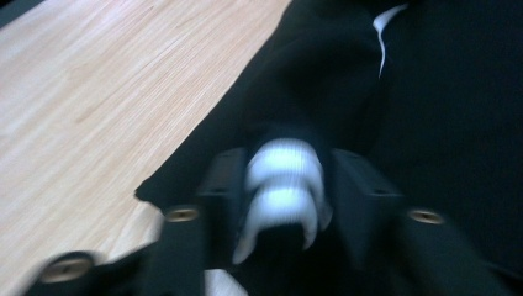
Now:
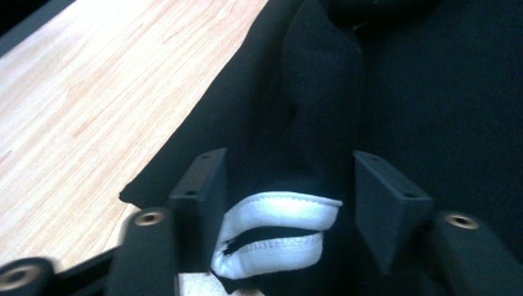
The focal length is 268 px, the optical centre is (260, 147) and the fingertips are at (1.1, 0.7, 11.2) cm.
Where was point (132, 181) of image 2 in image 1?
[149, 178]
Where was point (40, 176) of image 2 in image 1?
[37, 165]
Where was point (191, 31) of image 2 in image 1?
[208, 17]
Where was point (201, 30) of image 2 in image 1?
[219, 16]
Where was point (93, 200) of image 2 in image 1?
[98, 194]
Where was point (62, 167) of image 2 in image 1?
[63, 155]
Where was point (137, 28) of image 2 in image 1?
[147, 11]
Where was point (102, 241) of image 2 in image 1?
[111, 240]
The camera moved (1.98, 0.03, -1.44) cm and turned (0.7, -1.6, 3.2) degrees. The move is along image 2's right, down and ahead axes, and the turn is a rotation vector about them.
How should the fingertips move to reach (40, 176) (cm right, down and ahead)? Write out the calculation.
Match in image 1: (37, 165)
Lens distortion: small
Corrected for the turn = (37, 165) rotated by (-0.7, 1.6, -3.2) degrees = (51, 180)
Disparity in x = 51 - 40 = 11 px
Pixels from centre = 51 - 260 = -209 px
Depth = (focal length * move right - pixels from centre * move ahead) / disparity = (268 * 1.98 - (-209) * (-1.44)) / 11 = (530.64 - 300.96) / 11 = 229.68 / 11 = 20.9 cm
Right of the camera ≈ -17.4 cm
Down from the camera ≈ 2.3 cm
Offset = (right, down, depth) - fingertips = (-17.4, 2.3, 20.9) - (1.1, 0.7, 11.2) = (-18.5, 1.6, 9.7) cm
If I closed now, would that point be between the fingertips? no
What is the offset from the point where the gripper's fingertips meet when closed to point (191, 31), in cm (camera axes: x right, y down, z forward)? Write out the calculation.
Match in image 1: (208, 17)
Lens distortion: small
Corrected for the turn = (208, 17) rotated by (-0.7, 1.6, -3.2) degrees = (209, 25)
Disparity in x = 209 - 191 = 18 px
Pixels from centre = 209 - 260 = -51 px
Depth = (focal length * move right - pixels from centre * move ahead) / disparity = (268 * 1.98 - (-51) * (-1.44)) / 18 = (530.64 - 73.44) / 18 = 457.2 / 18 = 25.4 cm
Right of the camera = (x - centre x) * depth / focal length = (191 - 260) * 25.4 / 268 = -6.5 cm
Down from the camera = (y - centre y) * depth / focal length = (31 - 147) * 25.4 / 268 = -11.0 cm
Offset = (right, down, depth) - fingertips = (-6.5, -11.0, 25.4) - (1.1, 0.7, 11.2) = (-7.6, -11.7, 14.2) cm
If I closed now, would that point be between the fingertips? no
